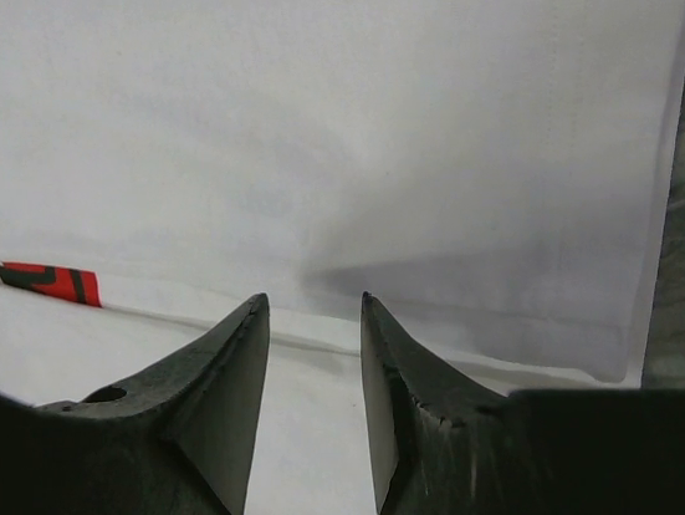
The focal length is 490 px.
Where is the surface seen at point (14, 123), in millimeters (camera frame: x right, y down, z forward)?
(-145, -59, 209)

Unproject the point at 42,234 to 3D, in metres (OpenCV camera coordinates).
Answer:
(-0.143, -0.011, 0.227)

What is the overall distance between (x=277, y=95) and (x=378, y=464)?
0.115 metres

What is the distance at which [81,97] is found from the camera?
0.189 m

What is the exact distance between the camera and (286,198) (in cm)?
17.0

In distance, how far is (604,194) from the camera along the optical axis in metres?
0.132

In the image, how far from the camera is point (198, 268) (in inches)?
7.80

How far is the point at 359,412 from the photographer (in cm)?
19.4

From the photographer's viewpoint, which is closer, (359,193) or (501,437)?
(501,437)

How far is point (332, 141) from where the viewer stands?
0.156 meters

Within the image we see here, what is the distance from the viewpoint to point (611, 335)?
0.477 ft

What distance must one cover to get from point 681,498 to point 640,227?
0.120 meters

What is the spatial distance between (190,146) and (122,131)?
33 mm

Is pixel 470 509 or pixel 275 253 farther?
pixel 275 253

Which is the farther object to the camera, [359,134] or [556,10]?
[359,134]

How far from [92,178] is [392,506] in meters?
0.182

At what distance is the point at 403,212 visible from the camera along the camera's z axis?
15.6 centimetres

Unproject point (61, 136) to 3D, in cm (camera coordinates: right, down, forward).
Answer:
(-11.9, -5.1, 20.1)

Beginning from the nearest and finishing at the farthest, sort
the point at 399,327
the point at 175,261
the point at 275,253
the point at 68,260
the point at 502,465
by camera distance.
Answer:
the point at 502,465, the point at 399,327, the point at 275,253, the point at 175,261, the point at 68,260

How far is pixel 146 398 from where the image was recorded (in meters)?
0.072

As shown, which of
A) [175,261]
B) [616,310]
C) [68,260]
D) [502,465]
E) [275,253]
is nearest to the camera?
[502,465]

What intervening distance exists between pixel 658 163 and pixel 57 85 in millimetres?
212

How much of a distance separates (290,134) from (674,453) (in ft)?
0.476
